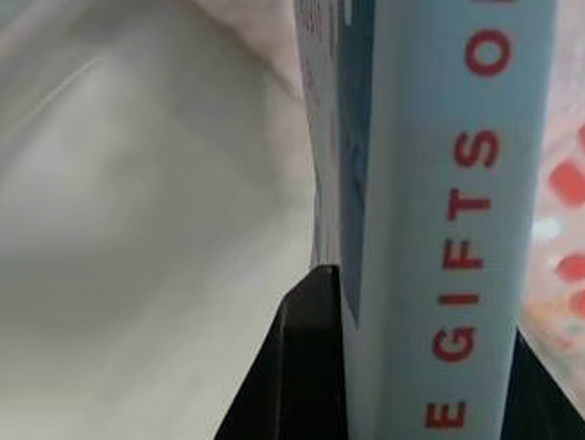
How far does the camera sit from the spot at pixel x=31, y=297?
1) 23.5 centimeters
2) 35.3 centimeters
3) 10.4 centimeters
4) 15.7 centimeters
2) 35.3 centimeters
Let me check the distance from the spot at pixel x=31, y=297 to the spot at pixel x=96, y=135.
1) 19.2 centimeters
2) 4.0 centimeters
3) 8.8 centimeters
3) 8.8 centimeters
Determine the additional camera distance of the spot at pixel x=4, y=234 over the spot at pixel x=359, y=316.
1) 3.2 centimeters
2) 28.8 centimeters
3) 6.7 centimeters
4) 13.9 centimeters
2) 28.8 centimeters
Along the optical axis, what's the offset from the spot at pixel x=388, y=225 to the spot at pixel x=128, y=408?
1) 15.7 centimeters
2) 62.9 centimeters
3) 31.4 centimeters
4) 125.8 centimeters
3) 31.4 centimeters
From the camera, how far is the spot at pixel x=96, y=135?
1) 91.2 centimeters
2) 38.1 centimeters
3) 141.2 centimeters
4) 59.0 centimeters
2) 38.1 centimeters
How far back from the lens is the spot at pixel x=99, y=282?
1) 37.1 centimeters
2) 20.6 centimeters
1) 37.1 centimeters
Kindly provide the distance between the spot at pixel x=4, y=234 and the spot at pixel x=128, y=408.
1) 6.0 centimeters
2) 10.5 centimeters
2) 10.5 centimeters
